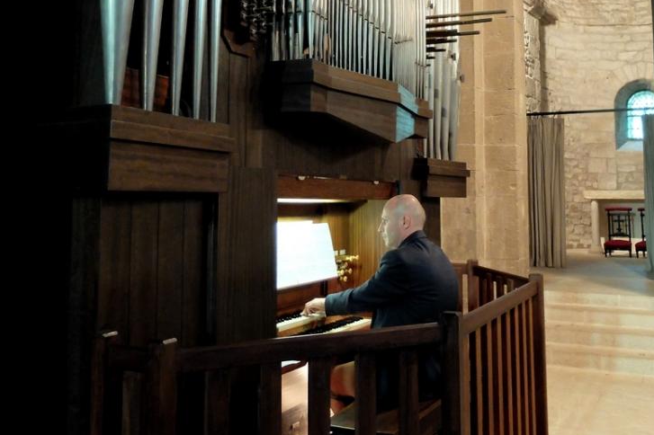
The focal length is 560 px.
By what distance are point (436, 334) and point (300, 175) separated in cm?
101

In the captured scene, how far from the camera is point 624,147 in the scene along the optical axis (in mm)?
13525

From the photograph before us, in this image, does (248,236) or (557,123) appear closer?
(248,236)

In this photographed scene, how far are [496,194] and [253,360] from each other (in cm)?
539

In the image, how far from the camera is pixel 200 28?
6.29 feet

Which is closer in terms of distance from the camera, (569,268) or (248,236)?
(248,236)

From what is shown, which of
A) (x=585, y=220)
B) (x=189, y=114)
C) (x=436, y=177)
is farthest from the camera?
(x=585, y=220)

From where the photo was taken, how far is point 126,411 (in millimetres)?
1539

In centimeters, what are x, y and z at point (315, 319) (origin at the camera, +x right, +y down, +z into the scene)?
(-6, 54, 294)

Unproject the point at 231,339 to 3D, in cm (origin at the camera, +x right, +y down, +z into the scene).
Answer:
(-37, 47, 215)

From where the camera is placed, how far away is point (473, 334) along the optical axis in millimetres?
2266

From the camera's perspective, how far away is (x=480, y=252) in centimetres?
633

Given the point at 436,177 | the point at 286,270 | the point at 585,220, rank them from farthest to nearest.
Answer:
the point at 585,220 → the point at 436,177 → the point at 286,270

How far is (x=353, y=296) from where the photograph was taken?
8.40ft

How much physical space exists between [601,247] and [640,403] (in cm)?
863

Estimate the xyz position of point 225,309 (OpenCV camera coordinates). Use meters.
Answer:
(-0.39, 0.35, 2.12)

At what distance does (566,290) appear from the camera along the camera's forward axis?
22.4ft

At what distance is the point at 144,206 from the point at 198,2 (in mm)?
722

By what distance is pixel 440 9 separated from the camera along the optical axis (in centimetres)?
367

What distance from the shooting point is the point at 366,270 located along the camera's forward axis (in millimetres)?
3650

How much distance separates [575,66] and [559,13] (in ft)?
4.38

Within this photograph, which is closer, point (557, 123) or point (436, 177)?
point (436, 177)

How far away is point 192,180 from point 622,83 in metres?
14.3
